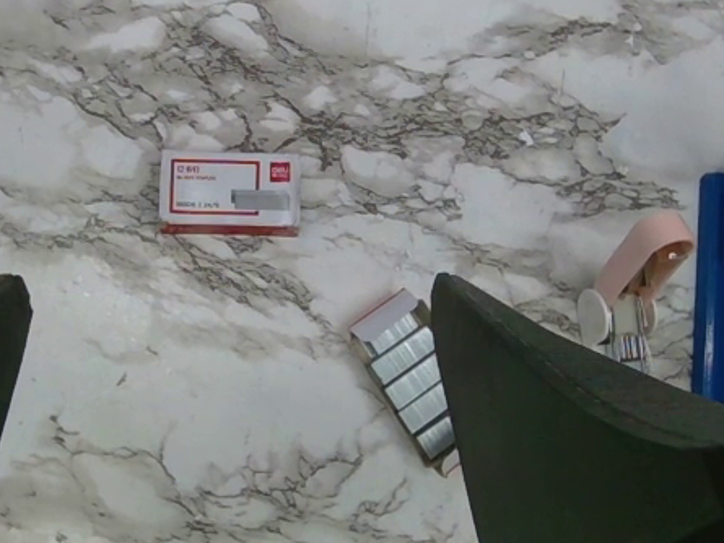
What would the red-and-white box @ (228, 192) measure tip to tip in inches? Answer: 2.6
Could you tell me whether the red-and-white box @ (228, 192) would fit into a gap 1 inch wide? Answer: no
